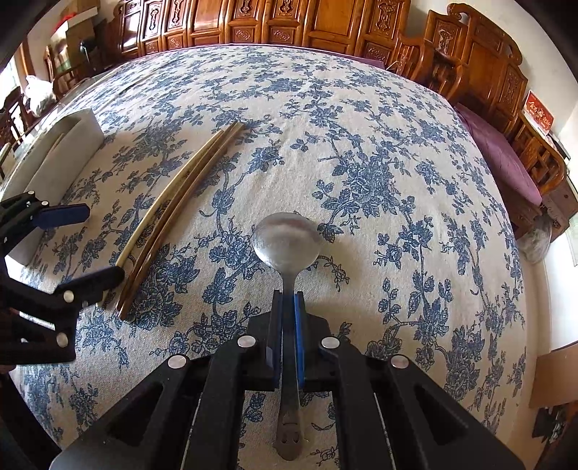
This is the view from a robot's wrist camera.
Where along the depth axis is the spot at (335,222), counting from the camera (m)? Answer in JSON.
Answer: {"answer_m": 0.156}
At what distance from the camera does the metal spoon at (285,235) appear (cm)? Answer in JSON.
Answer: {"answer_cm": 14.0}
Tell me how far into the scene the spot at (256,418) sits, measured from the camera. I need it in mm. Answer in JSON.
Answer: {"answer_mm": 94}
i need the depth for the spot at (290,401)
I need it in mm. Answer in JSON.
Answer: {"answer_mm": 71}
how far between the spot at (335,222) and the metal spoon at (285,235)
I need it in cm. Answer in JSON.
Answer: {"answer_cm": 4.1}
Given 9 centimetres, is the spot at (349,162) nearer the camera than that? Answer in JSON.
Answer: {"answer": false}
